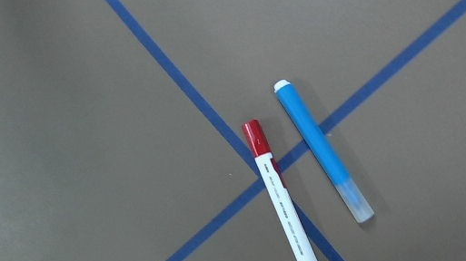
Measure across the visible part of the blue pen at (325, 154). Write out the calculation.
Real size ≈ 13.1 cm
Edge pixels: (279, 82), (367, 219)
Size in pixels = sqrt((367 - 279)^2 + (219 - 82)^2) = 163 px
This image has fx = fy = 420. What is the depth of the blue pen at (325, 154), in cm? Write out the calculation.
Distance = focal length * real size / size in pixels = 420 * 13.1 / 163 = 33.8 cm
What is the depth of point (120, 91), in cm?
38.9
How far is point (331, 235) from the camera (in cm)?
34.8
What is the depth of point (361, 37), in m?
0.341
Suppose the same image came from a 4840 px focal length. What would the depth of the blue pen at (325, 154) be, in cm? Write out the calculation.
Distance = focal length * real size / size in pixels = 4840 * 13.1 / 163 = 389.0 cm
